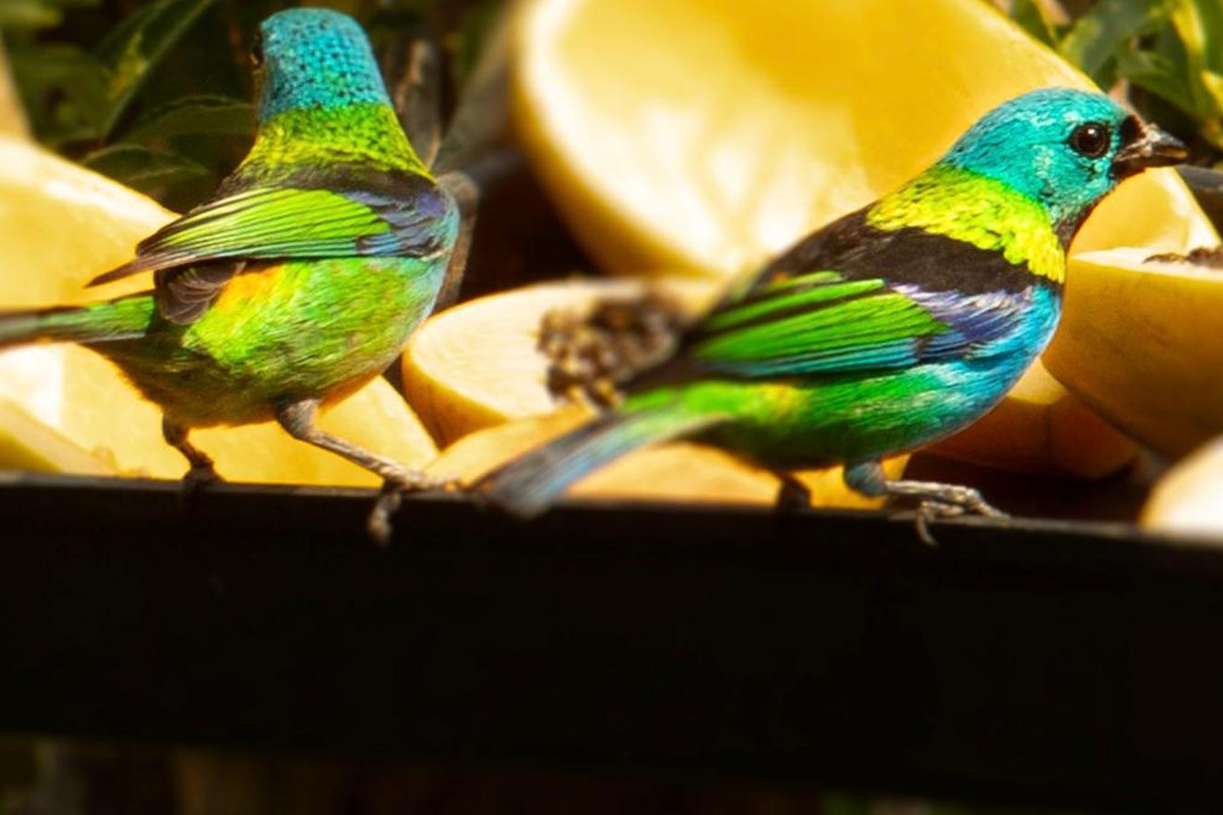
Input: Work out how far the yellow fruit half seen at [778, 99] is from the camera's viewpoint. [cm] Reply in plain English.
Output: It's roughly 69.5 centimetres from the lens.
